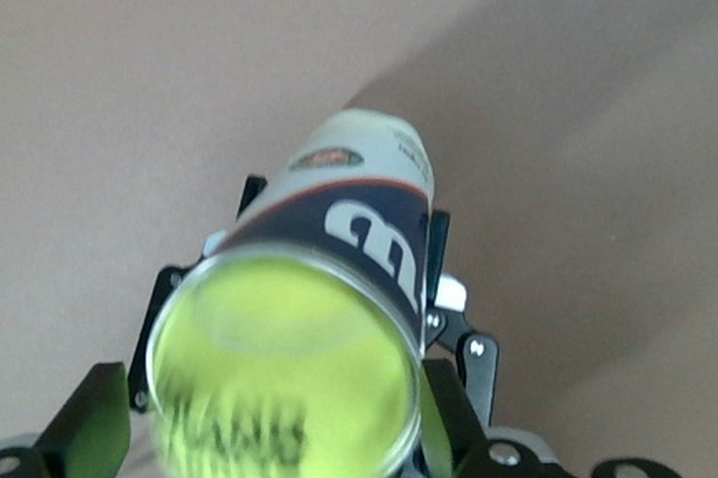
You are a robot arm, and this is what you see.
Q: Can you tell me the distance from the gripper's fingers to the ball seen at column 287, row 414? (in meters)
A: 0.036 meters
